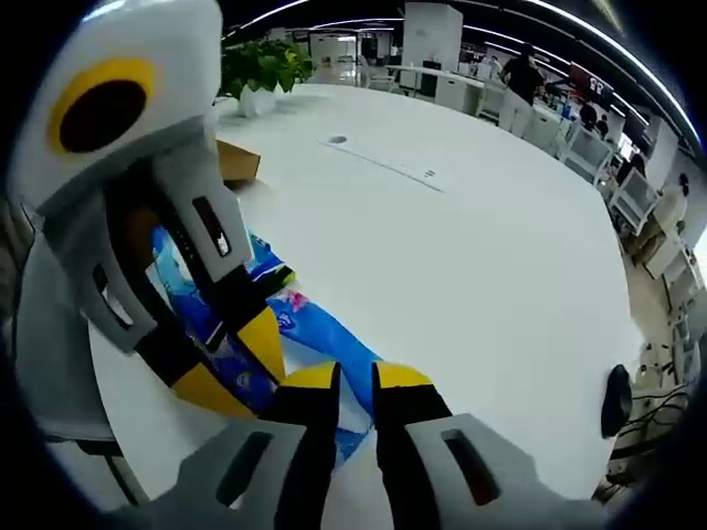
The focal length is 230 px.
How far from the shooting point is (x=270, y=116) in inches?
24.11

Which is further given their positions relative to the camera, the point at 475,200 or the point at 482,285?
the point at 475,200

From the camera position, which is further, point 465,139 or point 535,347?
point 465,139

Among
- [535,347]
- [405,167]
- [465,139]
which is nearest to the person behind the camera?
[535,347]

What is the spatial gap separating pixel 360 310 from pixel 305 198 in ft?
0.611

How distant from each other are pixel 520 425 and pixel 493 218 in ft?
0.913

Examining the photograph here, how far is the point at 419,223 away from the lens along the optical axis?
285 millimetres

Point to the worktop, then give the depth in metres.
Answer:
[465, 265], 0.245 metres

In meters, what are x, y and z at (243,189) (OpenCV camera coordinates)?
(-0.182, -0.117, 0.339)

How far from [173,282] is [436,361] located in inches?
10.04

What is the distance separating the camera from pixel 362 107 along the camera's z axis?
0.626m

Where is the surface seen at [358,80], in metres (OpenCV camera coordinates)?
(0.078, -3.943, 3.960)

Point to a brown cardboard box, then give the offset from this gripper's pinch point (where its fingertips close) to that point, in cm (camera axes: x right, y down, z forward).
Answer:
(233, 161), offset (-18.6, -19.8, 15.4)

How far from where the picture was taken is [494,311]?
0.208m

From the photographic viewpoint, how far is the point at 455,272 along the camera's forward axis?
239 mm

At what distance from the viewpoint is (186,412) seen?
138mm

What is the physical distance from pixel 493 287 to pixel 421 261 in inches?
3.52

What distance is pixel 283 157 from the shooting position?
0.404 meters

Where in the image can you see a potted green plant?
[260,69]

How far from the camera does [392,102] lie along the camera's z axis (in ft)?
2.279
